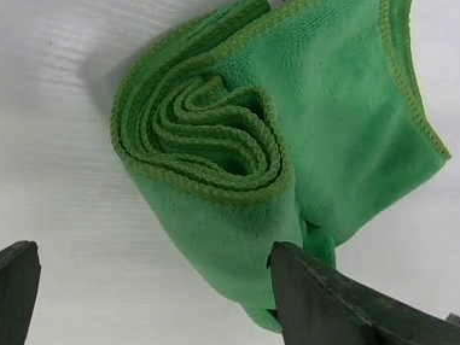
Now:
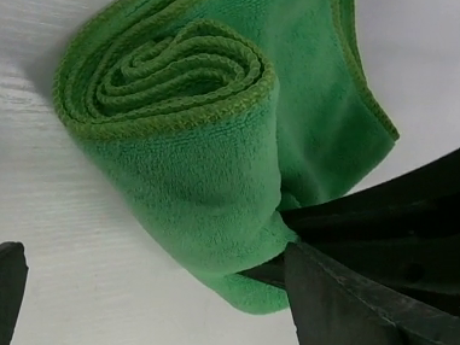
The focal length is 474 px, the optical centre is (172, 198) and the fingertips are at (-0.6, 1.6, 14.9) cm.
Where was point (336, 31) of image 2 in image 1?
[386, 54]
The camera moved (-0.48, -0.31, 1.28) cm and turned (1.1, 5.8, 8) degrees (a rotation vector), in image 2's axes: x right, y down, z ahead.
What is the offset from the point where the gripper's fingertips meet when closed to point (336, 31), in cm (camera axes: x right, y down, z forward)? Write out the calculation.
In image 1: (386, 54)
Lens distortion: too large to triangulate
Depth ≈ 20.5 cm
Right of the camera = (x - centre x) × depth / focal length = (336 - 172) × 20.5 / 474 = 7.1 cm
Down from the camera = (y - centre y) × depth / focal length = (31 - 198) × 20.5 / 474 = -7.2 cm
Offset = (right, down, depth) - fingertips = (7.1, -7.2, 20.5) - (-0.6, 1.6, 14.9) = (7.7, -8.8, 5.6) cm
Is that point where the fingertips would close? no
